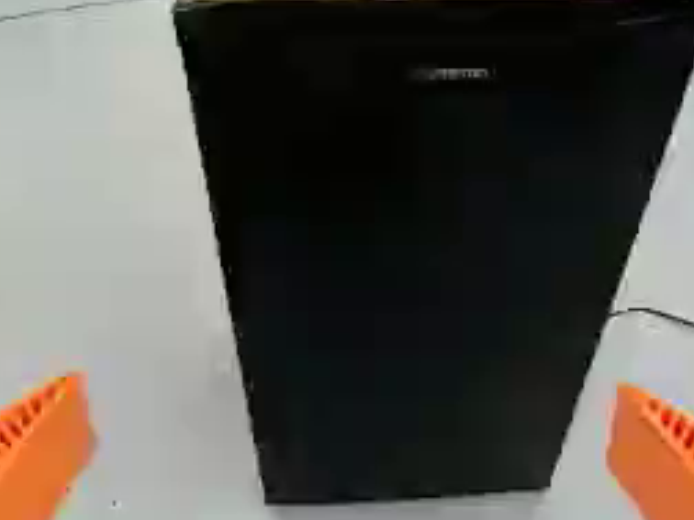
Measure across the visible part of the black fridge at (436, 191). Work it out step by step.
Real size ≈ 46.1 cm
Endpoints: (211, 200), (654, 183)
Apparent size = sqrt((654 - 211)^2 + (200 - 183)^2) = 443 px
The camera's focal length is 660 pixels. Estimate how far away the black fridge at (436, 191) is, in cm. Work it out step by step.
Distance = focal length * real size / apparent size = 660 * 46.1 / 443 = 68.7 cm
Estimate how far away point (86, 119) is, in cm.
204.2
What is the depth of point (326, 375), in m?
0.862
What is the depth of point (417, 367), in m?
0.861
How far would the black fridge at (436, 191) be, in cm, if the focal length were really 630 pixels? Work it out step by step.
Distance = focal length * real size / apparent size = 630 * 46.1 / 443 = 65.6 cm
